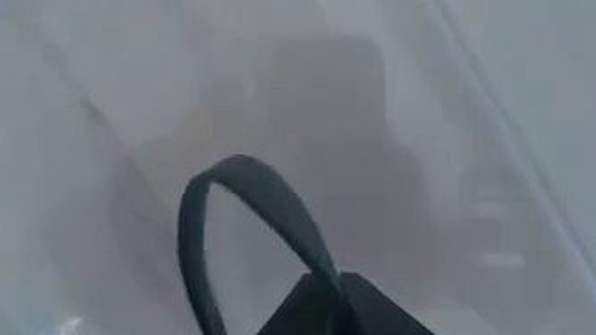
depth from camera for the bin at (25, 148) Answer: 125 mm
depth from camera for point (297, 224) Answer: 124 mm
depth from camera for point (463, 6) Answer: 118 mm
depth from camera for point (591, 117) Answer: 120 mm
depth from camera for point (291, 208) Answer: 124 mm
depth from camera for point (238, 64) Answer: 121 mm
